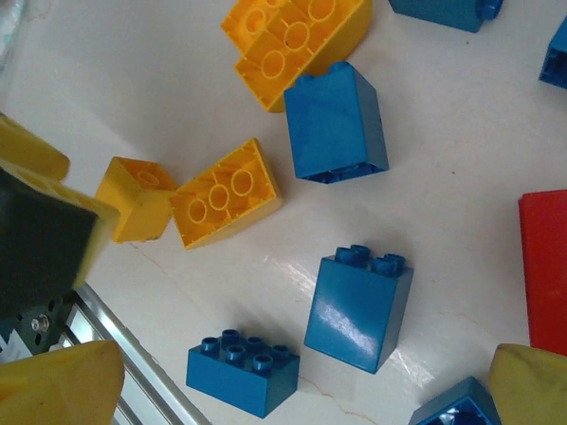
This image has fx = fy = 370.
Would a line sliding down from the top of the photo reach the blue brick near [361, 294] before the red lego near [561, 222]? Answer: No.
Would a line sliding down from the top of the photo reach the small blue lego near [338, 144] before the red lego near [561, 222]? Answer: Yes.
If this photo were rotated 180 degrees, which side of the red lego near [561, 222] would the blue brick near [361, 294] be on: left or right? Answer: Right.
To guide a person at the camera from the red lego near [561, 222] to the blue brick near [361, 294], do I say go right or left? Answer: Left.
